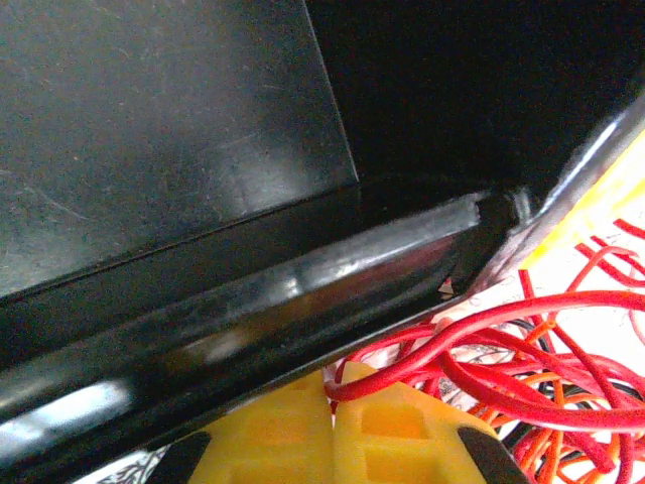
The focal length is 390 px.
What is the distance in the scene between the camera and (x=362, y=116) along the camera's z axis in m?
0.087

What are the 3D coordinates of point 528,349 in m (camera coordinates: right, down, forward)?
(0.050, 0.027, 0.097)

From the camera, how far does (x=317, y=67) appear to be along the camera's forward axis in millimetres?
92

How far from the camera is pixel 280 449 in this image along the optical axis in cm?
6.0

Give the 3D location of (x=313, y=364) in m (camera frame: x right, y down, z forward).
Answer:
(-0.002, 0.019, 0.060)

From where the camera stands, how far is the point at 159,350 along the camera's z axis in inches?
1.64

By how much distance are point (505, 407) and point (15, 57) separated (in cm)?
10.4

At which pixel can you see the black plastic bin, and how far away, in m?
(182, 132), 0.082 m

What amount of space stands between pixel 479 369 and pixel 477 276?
0.128 ft

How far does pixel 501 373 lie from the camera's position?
0.090 m

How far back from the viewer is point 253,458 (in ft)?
0.193

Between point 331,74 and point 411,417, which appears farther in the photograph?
point 331,74

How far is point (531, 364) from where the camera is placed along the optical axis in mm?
107

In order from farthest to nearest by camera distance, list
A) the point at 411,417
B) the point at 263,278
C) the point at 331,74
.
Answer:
the point at 331,74, the point at 411,417, the point at 263,278

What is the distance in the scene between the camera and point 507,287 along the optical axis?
11.8cm

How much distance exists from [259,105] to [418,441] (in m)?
0.073

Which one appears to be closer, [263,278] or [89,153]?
[263,278]

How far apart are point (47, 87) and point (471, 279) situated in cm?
8.4
